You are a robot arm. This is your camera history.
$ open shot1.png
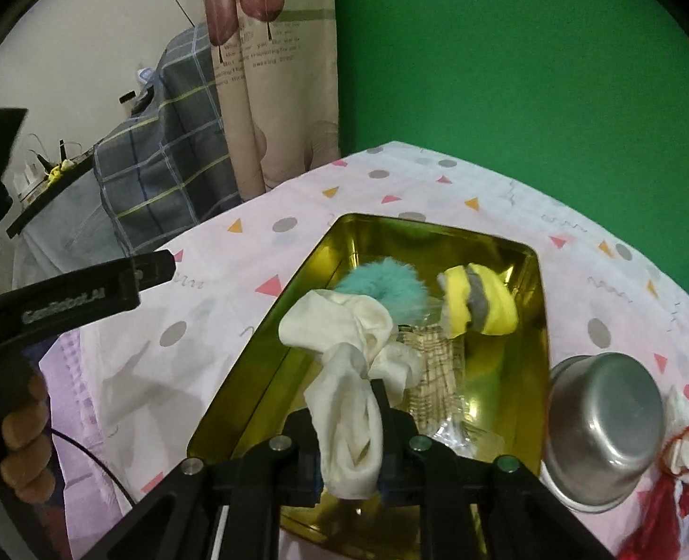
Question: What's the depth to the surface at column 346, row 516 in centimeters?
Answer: 12.5 cm

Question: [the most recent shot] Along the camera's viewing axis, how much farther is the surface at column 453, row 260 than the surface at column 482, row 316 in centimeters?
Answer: 8.1 cm

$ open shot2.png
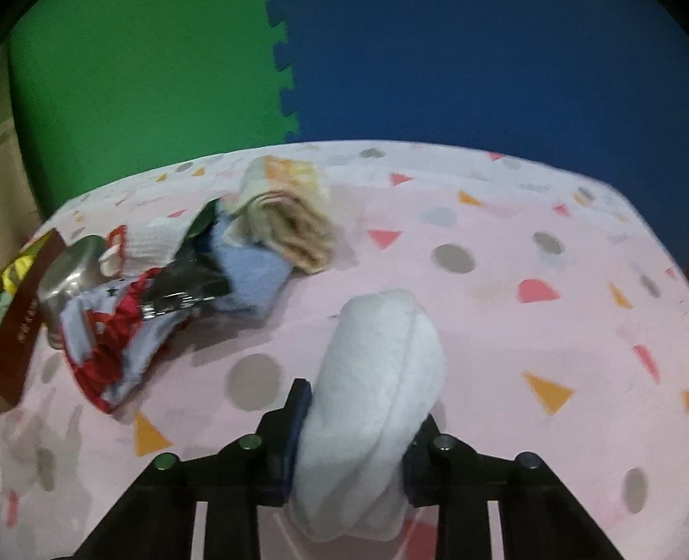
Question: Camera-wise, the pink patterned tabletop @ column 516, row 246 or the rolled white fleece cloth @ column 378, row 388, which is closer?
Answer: the rolled white fleece cloth

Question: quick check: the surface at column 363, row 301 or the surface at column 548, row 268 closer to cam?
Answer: the surface at column 363, row 301

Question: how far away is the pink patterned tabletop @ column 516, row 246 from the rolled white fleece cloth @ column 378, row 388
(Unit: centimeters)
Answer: 19.0 cm

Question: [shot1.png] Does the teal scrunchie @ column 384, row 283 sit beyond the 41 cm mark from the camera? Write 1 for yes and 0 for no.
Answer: 0

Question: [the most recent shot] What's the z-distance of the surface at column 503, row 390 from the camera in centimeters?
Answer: 12.4 cm

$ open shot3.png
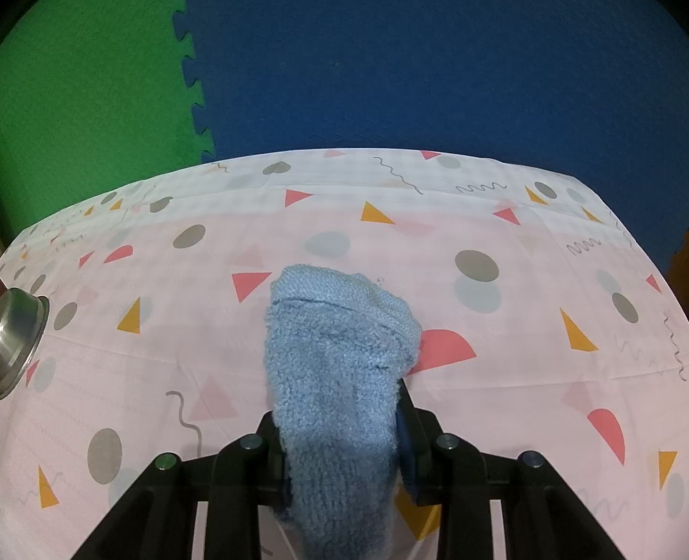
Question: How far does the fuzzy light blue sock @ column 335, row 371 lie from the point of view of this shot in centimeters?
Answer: 8.9 cm

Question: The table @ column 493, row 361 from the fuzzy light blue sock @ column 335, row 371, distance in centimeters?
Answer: 8.8 cm

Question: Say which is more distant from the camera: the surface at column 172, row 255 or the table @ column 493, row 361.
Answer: the surface at column 172, row 255

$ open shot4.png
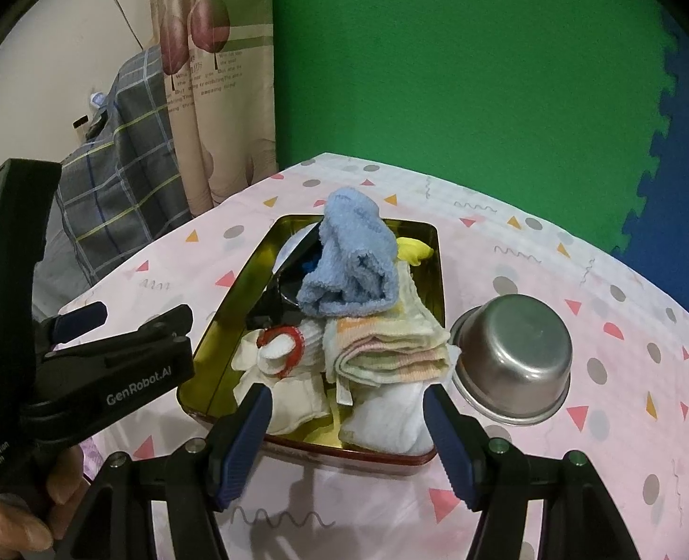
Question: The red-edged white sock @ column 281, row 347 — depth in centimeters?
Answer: 17.4 cm

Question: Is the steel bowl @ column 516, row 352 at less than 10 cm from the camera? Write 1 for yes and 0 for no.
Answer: 0

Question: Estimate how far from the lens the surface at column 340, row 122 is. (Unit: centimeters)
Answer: 57.3 cm

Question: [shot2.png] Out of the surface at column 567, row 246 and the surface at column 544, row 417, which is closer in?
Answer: the surface at column 544, row 417

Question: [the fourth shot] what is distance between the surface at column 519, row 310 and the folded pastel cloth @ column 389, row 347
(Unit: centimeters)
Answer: 14.6 cm

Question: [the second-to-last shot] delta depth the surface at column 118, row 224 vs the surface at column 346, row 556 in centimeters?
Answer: 20.6 cm

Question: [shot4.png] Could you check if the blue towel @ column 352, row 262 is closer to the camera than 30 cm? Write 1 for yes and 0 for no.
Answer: 1

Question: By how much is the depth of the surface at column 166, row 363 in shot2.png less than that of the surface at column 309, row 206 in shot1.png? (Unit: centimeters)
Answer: 23.1 cm

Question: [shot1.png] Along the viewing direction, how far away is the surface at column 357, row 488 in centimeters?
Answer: 7.1 cm

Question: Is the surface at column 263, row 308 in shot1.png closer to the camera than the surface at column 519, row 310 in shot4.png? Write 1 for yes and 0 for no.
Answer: 0

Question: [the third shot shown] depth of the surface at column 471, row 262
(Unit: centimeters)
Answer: 18.2 cm

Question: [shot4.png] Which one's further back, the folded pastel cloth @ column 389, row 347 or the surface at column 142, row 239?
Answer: the surface at column 142, row 239

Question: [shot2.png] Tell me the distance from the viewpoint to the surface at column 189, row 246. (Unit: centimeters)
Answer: 13.3 cm

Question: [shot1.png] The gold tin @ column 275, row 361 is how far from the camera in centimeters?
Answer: 19.1 cm

